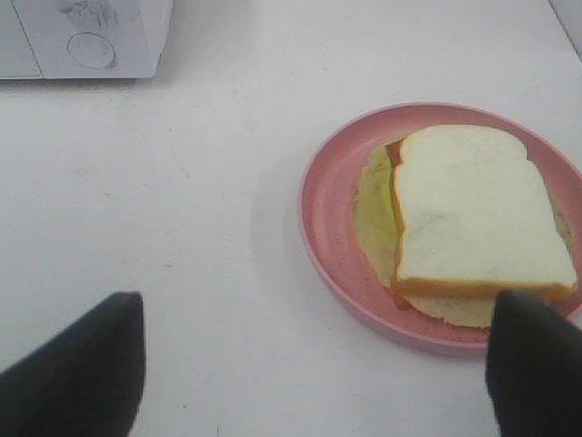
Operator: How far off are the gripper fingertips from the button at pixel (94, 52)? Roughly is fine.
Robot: 17 inches
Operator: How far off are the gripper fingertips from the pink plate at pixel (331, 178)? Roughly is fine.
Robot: 13 inches
